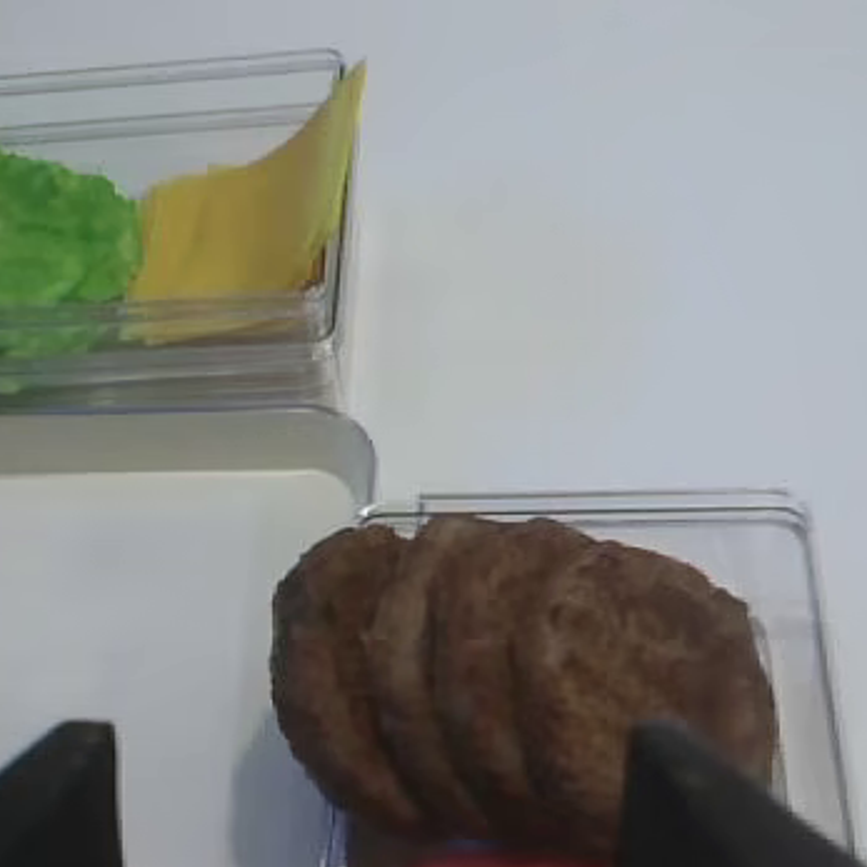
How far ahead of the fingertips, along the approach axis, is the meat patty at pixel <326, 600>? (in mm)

190 millimetres

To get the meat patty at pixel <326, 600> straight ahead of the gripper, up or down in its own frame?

down

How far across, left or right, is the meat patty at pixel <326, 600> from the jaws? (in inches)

0.4 inches left

